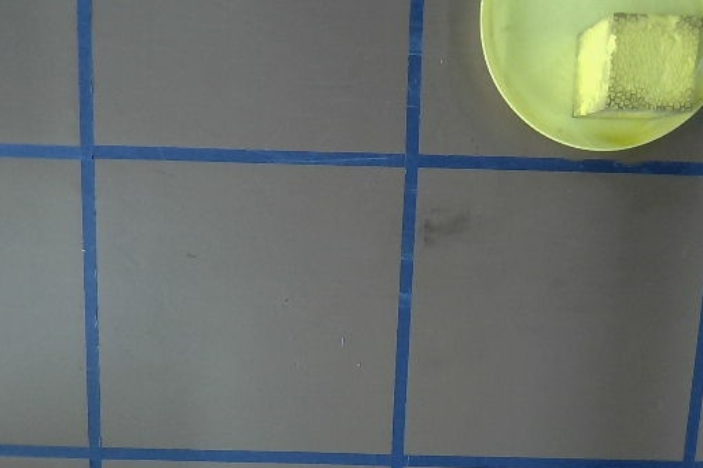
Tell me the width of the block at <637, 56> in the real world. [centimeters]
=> About 7.7 centimeters, judging by the image.
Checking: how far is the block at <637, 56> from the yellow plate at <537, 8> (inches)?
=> They're about 3.6 inches apart.
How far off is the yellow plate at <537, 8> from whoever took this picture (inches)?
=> It's 18.2 inches away.
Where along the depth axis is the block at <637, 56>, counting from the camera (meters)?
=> It's roughly 0.408 meters from the lens.
